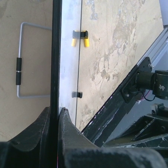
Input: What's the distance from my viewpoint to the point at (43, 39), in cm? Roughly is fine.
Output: 34 cm
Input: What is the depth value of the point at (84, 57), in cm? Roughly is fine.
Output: 44 cm
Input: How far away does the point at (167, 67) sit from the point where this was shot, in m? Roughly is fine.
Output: 0.80 m
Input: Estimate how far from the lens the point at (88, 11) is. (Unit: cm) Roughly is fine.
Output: 42 cm
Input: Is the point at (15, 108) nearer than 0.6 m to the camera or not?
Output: yes
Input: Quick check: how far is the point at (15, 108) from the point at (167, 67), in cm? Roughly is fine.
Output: 72 cm
